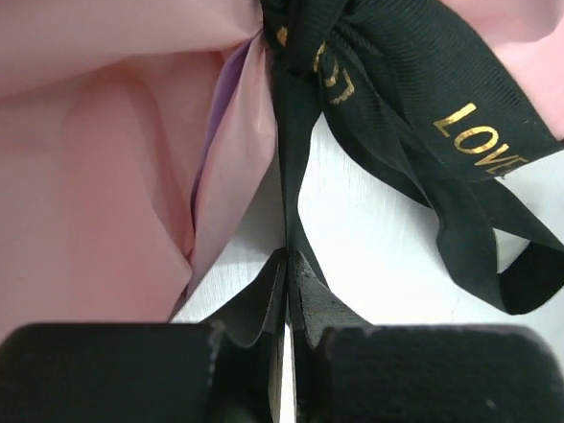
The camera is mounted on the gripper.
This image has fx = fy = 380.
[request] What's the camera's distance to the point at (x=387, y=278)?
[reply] Maybe 0.176m.
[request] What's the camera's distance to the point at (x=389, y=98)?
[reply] Maybe 0.113m.
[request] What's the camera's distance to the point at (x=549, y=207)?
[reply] Maybe 0.181m.
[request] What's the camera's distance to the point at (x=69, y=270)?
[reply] Maybe 0.133m.
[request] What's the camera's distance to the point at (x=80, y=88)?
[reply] Maybe 0.108m.
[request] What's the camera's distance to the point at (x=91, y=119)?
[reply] Maybe 0.114m.
